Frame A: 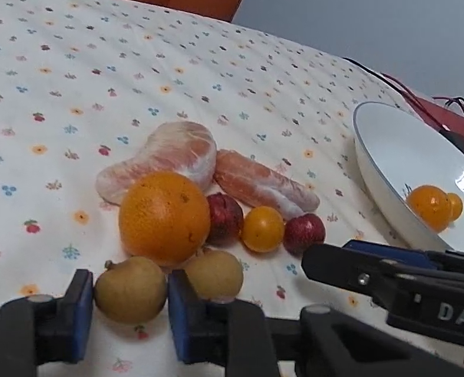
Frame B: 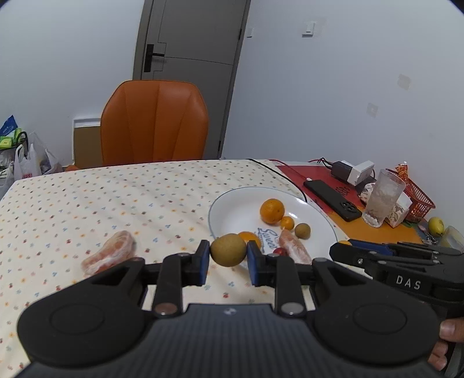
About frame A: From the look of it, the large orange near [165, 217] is 7.2in from the camera.
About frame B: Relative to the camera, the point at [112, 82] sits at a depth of 54.2in.
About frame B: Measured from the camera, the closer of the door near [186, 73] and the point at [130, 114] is the point at [130, 114].
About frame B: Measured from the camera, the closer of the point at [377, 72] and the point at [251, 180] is the point at [251, 180].
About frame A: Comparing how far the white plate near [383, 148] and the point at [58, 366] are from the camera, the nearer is the point at [58, 366].
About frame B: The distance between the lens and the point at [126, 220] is 12.6in.
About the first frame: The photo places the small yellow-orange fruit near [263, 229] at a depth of 9.1in.
